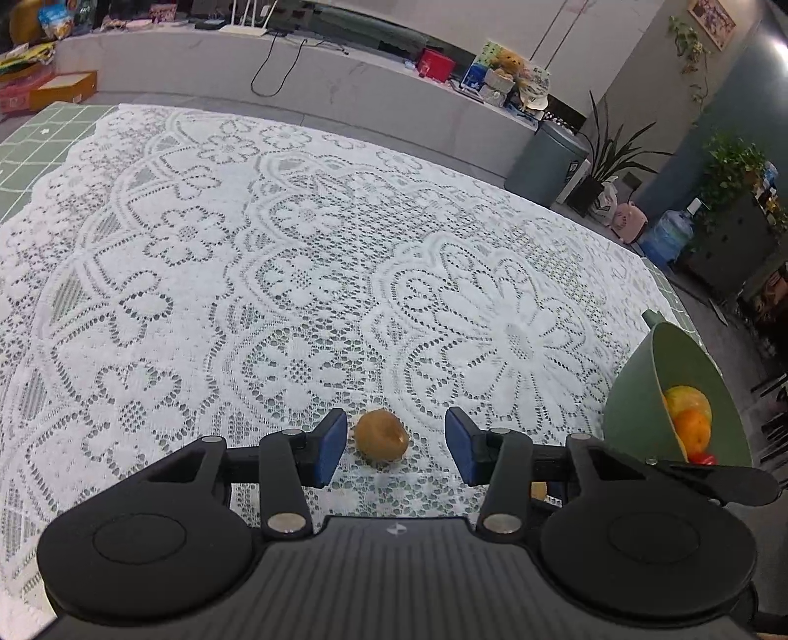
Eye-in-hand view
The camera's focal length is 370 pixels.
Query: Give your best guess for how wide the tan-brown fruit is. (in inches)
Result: 1.1
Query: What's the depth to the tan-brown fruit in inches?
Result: 7.0
